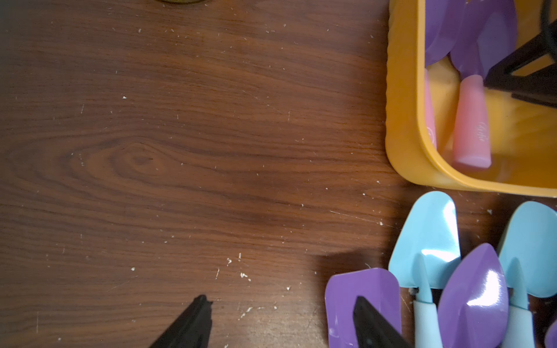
Q1. Is the square purple blade at (361, 288) right of the gripper or left of it? Format: JSON
A1. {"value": "right"}

Q2. how far forward along the gripper's pointing direction is the square purple blade at (361, 288) relative to the finger tips
Measure in cm. Format: JSON
A2. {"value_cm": 5.3}

